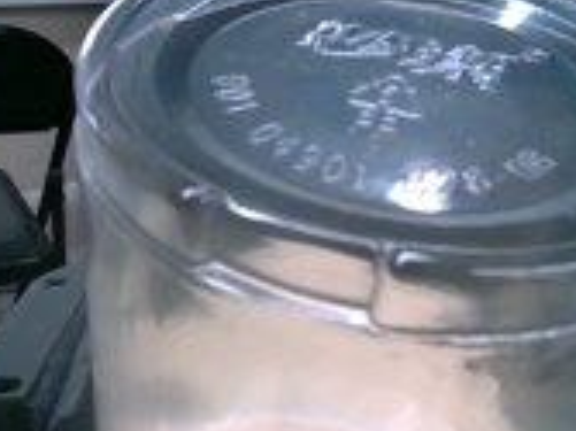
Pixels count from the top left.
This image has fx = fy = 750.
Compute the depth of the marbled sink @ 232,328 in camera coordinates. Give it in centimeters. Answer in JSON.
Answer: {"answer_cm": null}
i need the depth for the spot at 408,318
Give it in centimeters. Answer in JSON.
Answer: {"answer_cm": 5.7}
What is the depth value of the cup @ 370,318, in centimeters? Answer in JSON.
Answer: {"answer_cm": 5.8}
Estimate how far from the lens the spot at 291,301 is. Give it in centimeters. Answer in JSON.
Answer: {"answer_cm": 5.8}
